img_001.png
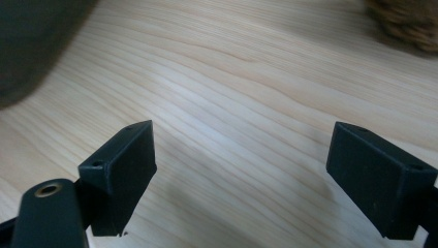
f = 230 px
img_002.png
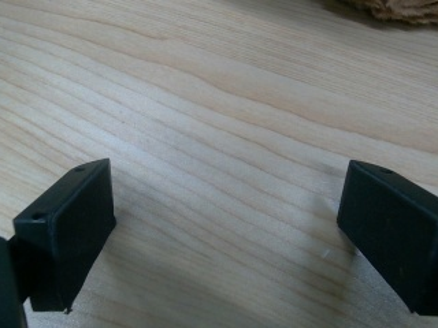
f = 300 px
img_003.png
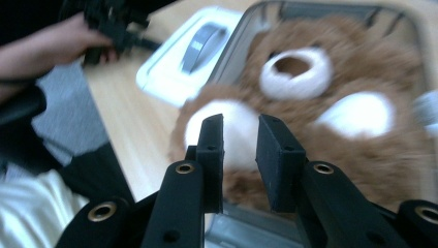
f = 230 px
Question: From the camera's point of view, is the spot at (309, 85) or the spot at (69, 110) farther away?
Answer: The spot at (69, 110).

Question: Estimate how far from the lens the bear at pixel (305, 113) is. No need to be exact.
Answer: 20 cm.

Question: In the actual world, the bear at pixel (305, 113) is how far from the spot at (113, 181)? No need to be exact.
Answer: 29 cm.

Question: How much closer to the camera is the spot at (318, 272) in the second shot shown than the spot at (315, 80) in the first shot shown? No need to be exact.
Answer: 4 cm.

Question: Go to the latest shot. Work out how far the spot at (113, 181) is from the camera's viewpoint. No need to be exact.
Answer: 33 cm.

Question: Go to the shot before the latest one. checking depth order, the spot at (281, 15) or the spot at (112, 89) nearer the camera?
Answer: The spot at (112, 89).

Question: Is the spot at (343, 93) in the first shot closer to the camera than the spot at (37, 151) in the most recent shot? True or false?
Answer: True.

